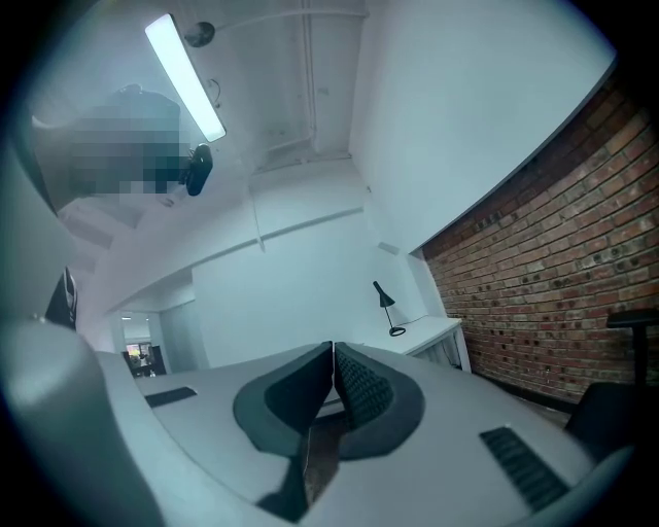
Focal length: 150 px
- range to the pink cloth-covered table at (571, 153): Pink cloth-covered table not found.
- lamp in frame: Yes.
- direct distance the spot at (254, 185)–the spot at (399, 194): 1.66 m.
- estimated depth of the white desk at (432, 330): 0.92 m.
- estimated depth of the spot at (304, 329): 1.35 m.
